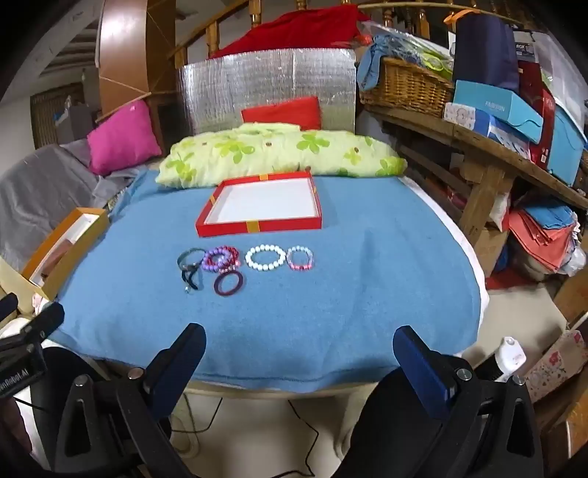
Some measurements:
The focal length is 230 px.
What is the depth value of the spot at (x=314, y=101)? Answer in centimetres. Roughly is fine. approximately 99cm
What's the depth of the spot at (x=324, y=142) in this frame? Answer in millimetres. approximately 638mm
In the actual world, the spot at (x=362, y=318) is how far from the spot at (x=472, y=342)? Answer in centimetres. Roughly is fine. approximately 27cm
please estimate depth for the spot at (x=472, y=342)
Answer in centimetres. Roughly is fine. approximately 33cm
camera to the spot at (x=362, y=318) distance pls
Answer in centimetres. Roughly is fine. approximately 32cm
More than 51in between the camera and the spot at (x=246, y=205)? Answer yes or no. no
